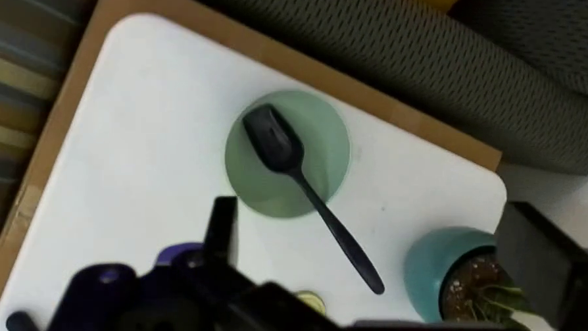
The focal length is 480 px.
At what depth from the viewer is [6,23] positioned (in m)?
0.53

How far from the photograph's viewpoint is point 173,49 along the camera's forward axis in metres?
0.54

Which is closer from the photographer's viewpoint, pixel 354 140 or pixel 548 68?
pixel 354 140

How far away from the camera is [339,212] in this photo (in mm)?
638

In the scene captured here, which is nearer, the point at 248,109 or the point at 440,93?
the point at 248,109

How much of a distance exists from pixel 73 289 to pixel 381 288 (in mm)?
452

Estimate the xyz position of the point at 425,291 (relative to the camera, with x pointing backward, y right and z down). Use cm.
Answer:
(-60.6, 16.4, 15.7)

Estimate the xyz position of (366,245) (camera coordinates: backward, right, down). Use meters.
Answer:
(-0.661, 0.099, 0.110)

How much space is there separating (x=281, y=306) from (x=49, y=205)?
1.657 ft

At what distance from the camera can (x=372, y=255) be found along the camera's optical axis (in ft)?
2.19

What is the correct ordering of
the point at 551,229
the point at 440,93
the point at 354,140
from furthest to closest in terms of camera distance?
1. the point at 440,93
2. the point at 354,140
3. the point at 551,229

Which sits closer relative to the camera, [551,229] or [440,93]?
[551,229]

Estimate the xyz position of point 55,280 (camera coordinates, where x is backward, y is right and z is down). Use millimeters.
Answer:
(-536, -267, 128)

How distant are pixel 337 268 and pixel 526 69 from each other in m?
0.44

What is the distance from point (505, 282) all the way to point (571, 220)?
0.38 metres

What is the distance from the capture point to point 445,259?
0.59m

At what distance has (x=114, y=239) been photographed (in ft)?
1.80

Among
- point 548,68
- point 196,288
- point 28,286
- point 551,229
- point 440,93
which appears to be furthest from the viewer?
point 548,68

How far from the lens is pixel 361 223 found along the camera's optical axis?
652mm

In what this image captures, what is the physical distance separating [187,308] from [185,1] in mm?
532

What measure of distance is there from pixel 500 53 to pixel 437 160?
21.8 centimetres

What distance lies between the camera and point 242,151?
55.0 centimetres

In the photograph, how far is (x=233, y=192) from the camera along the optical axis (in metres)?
0.59
